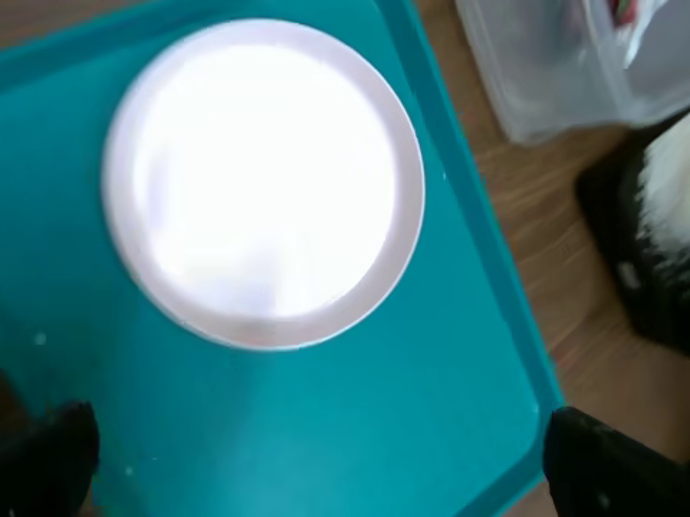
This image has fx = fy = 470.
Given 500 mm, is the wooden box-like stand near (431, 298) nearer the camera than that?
no wooden box-like stand in view
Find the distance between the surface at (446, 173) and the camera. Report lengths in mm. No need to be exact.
333
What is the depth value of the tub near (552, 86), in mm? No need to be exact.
314
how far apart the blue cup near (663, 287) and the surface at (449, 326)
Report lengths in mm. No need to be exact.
no blue cup in view
